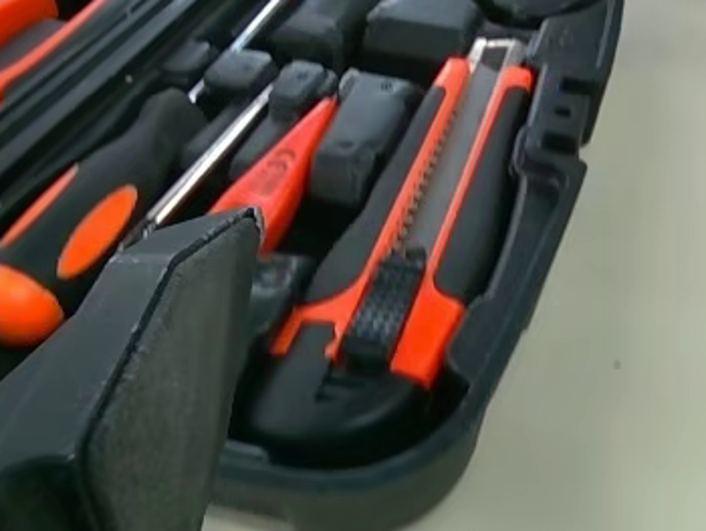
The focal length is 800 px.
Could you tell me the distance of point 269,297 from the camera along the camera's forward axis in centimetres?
18.3

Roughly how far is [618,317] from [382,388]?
0.224 ft

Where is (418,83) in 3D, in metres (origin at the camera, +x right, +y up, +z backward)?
(0.021, 0.059, -0.256)

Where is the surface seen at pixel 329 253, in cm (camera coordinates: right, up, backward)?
(-0.5, 0.3, -19.6)

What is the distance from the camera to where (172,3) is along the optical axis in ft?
0.889

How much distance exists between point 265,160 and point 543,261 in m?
0.081

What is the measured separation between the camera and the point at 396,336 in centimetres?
17.4

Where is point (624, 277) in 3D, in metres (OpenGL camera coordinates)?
(0.072, -0.003, -0.207)

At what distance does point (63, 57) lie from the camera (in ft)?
0.799

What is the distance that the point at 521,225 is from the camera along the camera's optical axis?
0.627ft

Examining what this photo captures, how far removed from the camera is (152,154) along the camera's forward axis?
8.69 inches

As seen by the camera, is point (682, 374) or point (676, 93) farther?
point (676, 93)

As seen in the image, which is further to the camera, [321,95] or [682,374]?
[321,95]

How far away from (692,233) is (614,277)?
0.099 feet

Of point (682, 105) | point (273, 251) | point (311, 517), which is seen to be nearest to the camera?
point (311, 517)

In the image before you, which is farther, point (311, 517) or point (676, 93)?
point (676, 93)

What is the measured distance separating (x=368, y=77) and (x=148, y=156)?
2.64 inches

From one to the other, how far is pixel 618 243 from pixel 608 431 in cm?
6.1

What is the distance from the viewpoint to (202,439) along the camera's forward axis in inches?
3.37

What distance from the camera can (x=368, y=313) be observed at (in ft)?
0.588

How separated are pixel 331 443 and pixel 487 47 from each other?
146 millimetres

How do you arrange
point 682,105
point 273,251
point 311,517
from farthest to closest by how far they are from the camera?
point 682,105, point 273,251, point 311,517

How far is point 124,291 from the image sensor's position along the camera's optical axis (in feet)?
0.252
